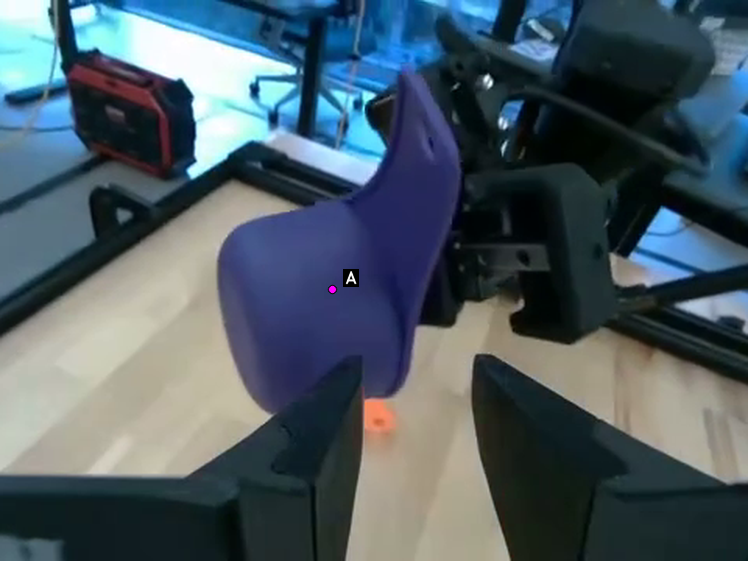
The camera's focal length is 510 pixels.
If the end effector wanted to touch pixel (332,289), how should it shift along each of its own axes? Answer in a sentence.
Go 2.2 cm left, 0.1 cm up and 5.0 cm forward.
